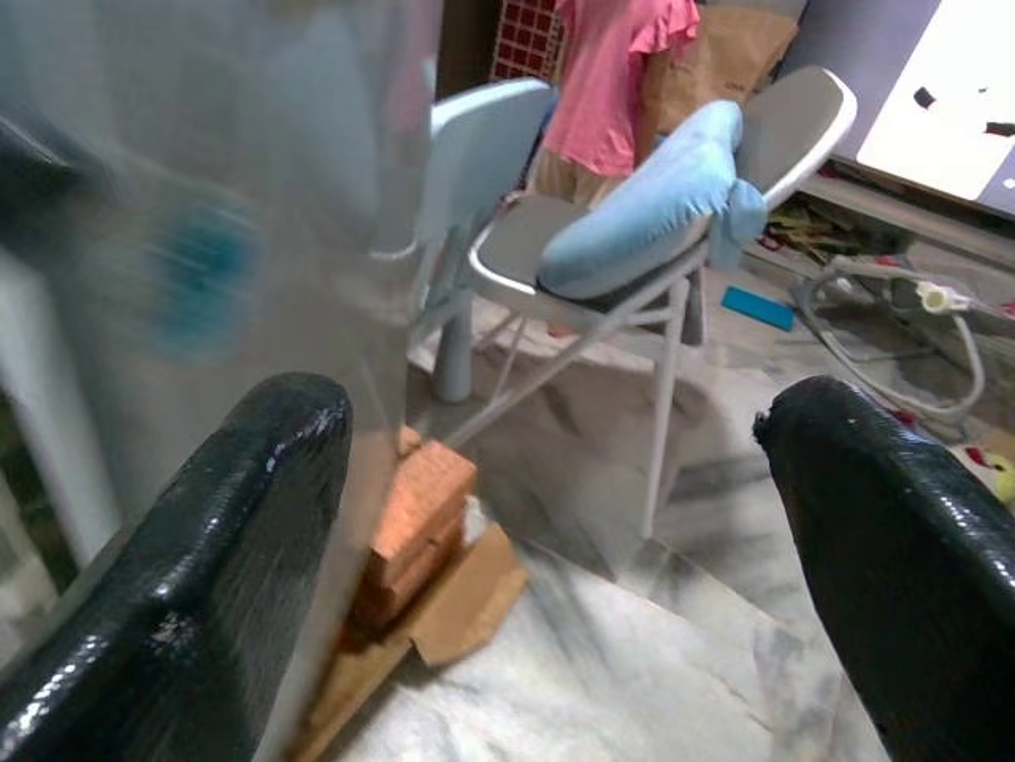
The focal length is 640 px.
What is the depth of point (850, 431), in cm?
8.2
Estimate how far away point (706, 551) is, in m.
1.102
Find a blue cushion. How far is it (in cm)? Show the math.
Location: (631, 234)
Edge pixels: (550, 240), (735, 168)
Apparent size = sqrt((735 - 550)^2 + (240 - 168)^2) = 199 px
Physical size ≈ 25.9 cm
Depth = focal length * physical size / apparent size = 640 * 25.9 / 199 = 83.3 cm
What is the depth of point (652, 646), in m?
0.943
